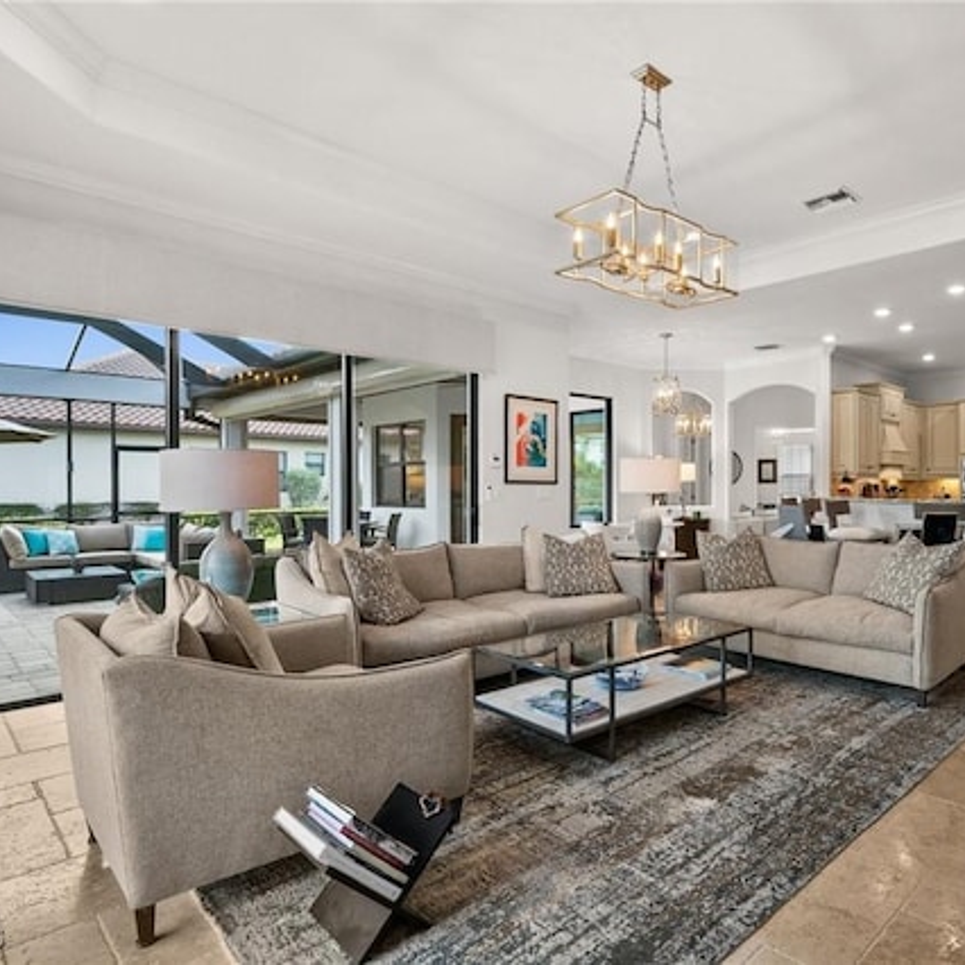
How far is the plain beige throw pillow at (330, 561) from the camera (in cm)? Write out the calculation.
Edges: (349, 538), (337, 595)
Actual size: about 31.8 cm
Apparent size = sqrt((349 - 337)^2 + (595 - 538)^2) = 58 px
Focal length: about 710 px
Distance = focal length * actual size / apparent size = 710 * 31.8 / 58 = 389.3 cm
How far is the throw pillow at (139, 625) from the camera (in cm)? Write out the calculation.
Edges: (99, 627), (180, 626)
Actual size: about 23.4 cm
Apparent size = sqrt((180 - 99)^2 + (627 - 626)^2) = 81 px
Distance = focal length * actual size / apparent size = 710 * 23.4 / 81 = 205.1 cm
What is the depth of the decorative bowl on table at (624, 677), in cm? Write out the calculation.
Edges: (597, 683), (647, 673)
Actual size: about 25.5 cm
Apparent size = sqrt((647 - 597)^2 + (683 - 673)^2) = 51 px
Distance = focal length * actual size / apparent size = 710 * 25.5 / 51 = 355.0 cm
